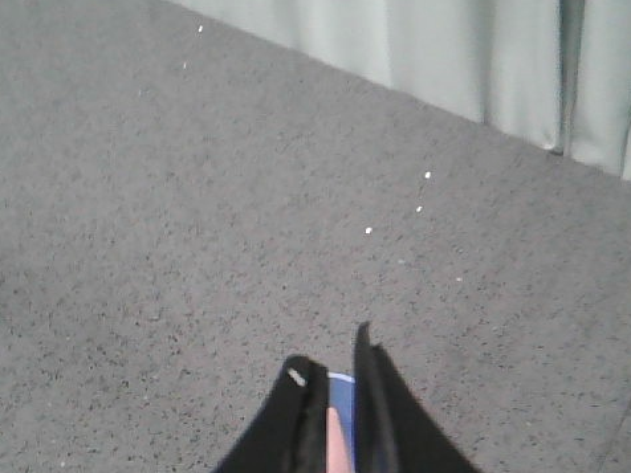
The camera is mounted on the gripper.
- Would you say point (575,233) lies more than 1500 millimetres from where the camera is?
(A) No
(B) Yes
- A
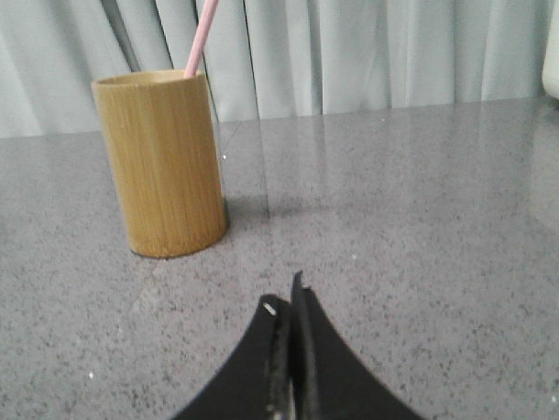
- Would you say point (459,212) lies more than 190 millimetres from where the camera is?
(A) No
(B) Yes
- B
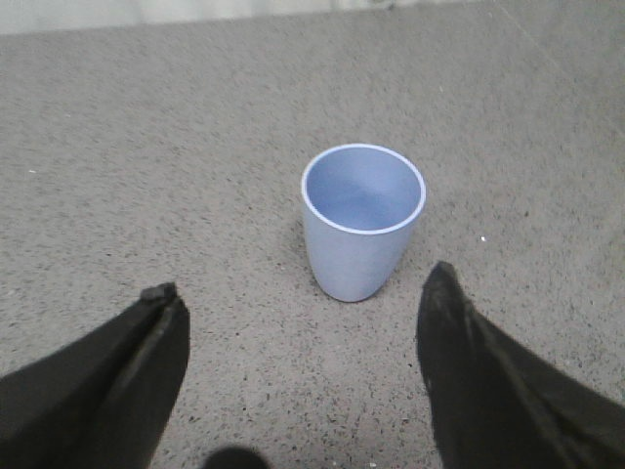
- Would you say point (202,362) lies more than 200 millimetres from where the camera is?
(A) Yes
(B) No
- A
